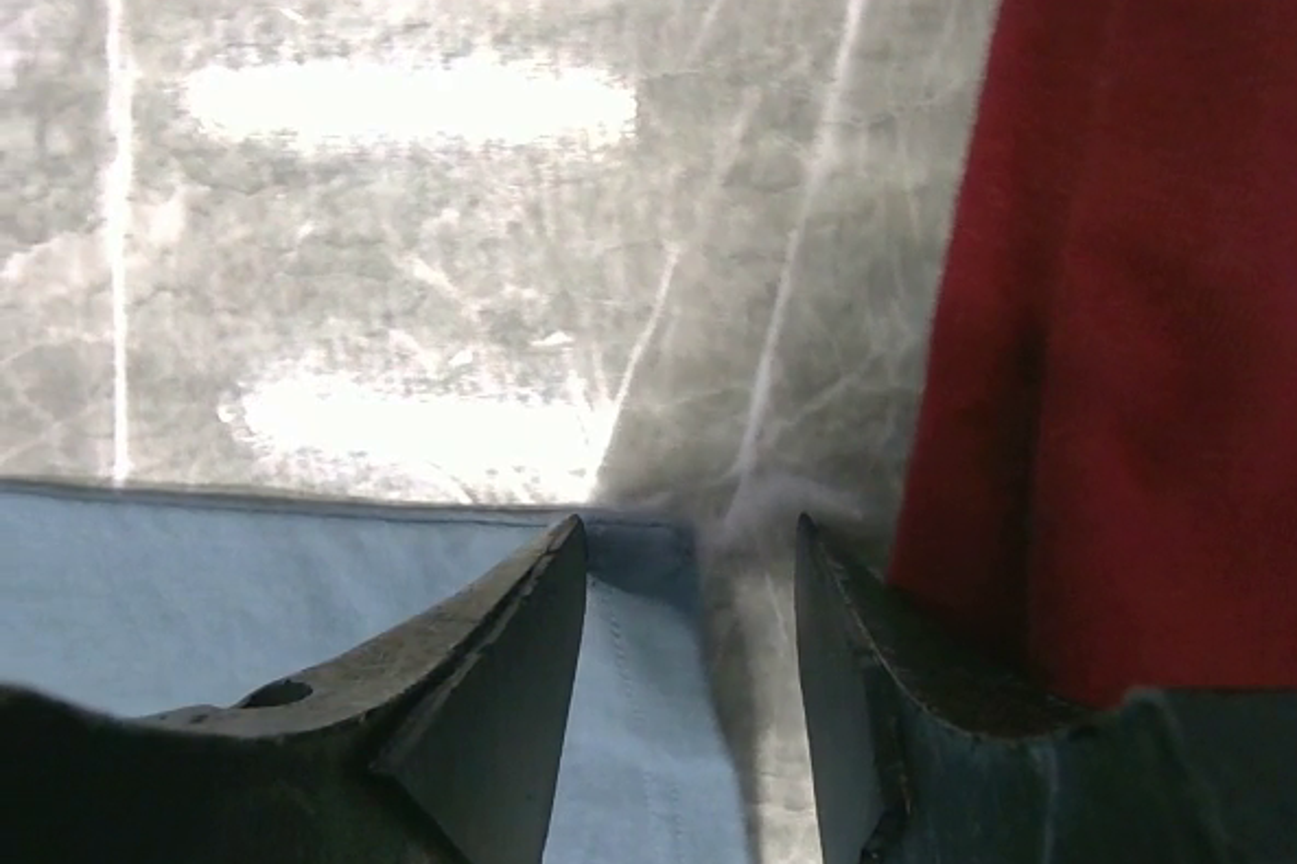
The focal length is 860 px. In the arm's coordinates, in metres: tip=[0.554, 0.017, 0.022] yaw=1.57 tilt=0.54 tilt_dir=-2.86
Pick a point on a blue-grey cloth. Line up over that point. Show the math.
Blue-grey cloth: at (143, 602)
Going straight down, the gripper lands at: (691, 530)
Gap right in the image ≈ -0.120 m
Gap up in the image ≈ -0.028 m
Image right, in the arm's axes = (cos(yaw), sin(yaw)) = (cos(1.57), sin(1.57)) = (0.001, 1.000)
Image up, in the arm's axes = (-sin(yaw), cos(yaw)) = (-1.000, 0.001)
Move = gap right × image right + gap up × image up = -0.120 × (0.001, 1.000) + (-0.028) × (-1.000, 0.001) = (0.028, -0.120) m
New position = tip + move = (0.554, 0.017) + (0.028, -0.120) = (0.582, -0.103) m
Length of the move = √(0.028² + (-0.120)²) = 0.123 m
Lined up before the move (within 0.02 m)? 0.123 ≥ 0.02, so no
